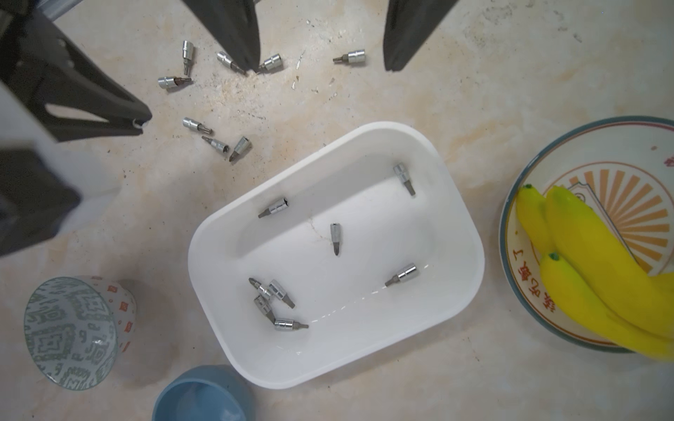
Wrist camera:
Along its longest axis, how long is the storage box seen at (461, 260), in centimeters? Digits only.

24.1

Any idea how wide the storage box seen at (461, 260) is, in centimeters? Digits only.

16.3

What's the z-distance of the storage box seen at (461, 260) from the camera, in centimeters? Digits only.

21.0

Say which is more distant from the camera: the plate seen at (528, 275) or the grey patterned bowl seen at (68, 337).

grey patterned bowl

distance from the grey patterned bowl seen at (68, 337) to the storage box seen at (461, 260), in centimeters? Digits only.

44.3

